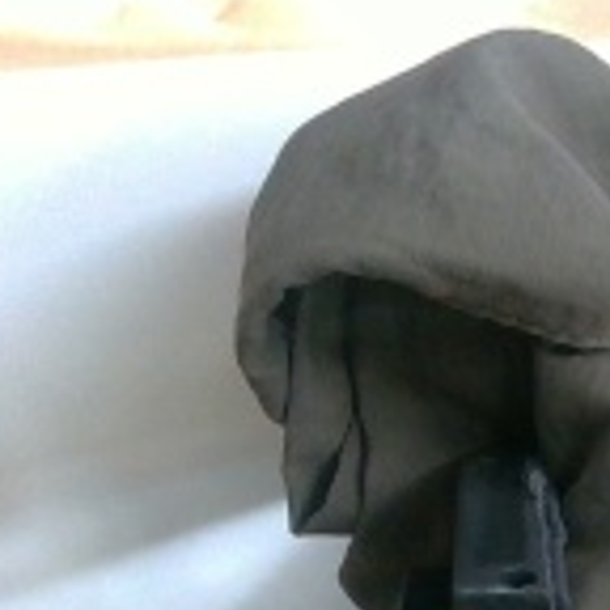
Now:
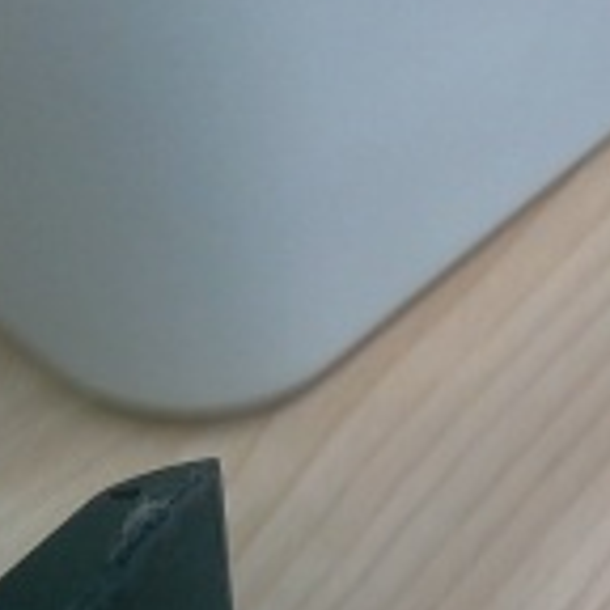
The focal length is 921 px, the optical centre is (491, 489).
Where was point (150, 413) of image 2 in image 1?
out of view
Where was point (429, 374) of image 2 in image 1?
out of view
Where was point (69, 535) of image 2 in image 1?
on the gripper
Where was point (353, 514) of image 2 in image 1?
out of view
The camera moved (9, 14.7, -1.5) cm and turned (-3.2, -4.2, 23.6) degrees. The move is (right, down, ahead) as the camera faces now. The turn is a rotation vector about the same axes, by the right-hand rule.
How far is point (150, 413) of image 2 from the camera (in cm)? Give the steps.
Match in image 1: out of view, so can't triangulate
Depth ≈ 15.8 cm
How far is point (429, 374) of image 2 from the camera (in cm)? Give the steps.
Match in image 1: out of view, so can't triangulate
Depth ≈ 16.8 cm
